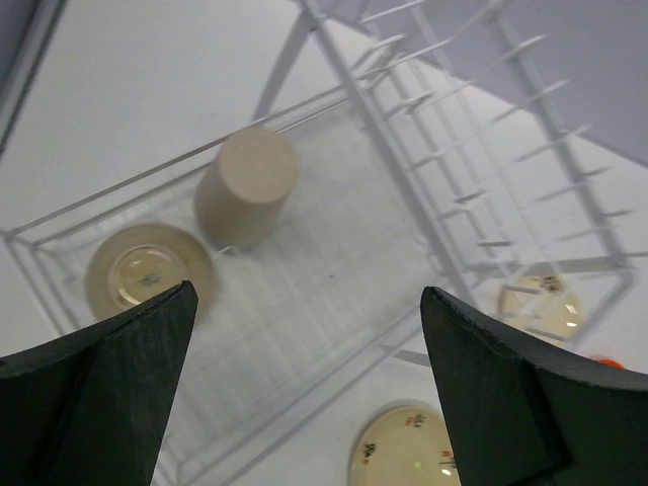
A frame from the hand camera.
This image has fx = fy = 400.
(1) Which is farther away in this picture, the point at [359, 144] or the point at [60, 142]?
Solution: The point at [359, 144].
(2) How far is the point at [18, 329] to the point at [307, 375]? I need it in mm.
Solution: About 296 millimeters.
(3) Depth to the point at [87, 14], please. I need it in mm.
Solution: About 437 millimeters.
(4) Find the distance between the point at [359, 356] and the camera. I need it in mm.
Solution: About 489 millimeters.
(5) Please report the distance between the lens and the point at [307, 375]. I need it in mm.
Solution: About 464 millimeters.
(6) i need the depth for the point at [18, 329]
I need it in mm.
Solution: About 376 millimeters.
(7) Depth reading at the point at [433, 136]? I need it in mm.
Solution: About 576 millimeters.
